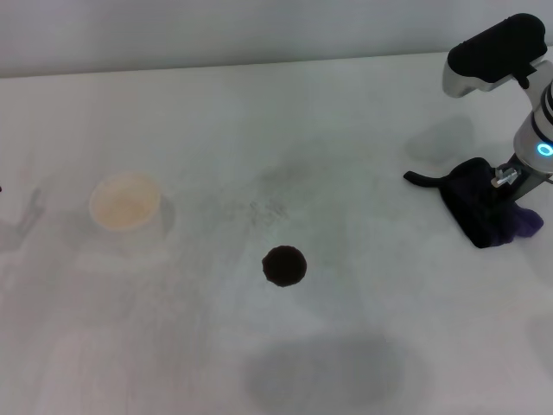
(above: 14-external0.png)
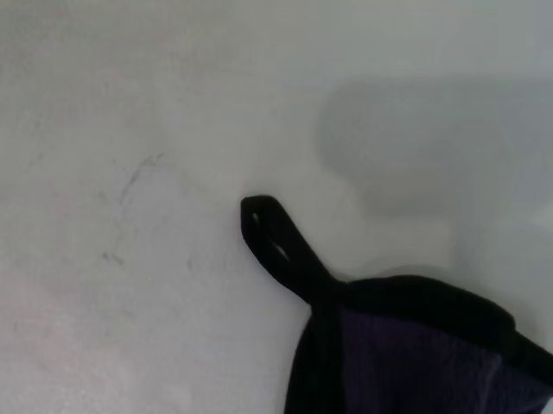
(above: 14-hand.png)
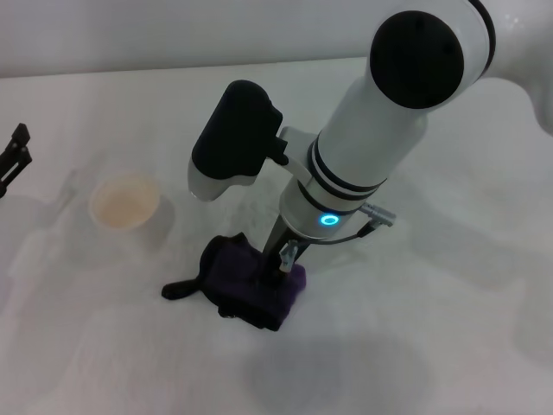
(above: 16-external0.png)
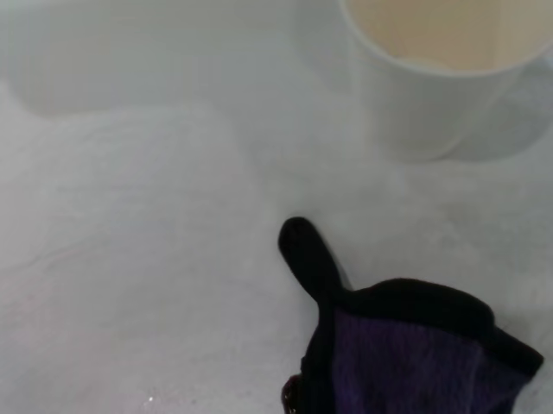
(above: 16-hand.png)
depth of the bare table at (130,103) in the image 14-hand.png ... 7.2 in.
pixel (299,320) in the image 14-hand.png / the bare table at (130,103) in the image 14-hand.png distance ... 3.8 in.
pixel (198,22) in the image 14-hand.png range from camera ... 7.4 in.
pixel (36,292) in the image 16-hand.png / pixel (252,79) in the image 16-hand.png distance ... 5.0 in.
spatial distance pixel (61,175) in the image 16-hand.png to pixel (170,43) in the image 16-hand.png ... 3.1 in.
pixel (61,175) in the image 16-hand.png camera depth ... 8.9 in.
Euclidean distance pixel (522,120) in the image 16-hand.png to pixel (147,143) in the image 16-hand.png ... 6.4 in.
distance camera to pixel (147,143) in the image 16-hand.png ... 9.0 in.
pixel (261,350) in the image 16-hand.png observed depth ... 8.0 in.
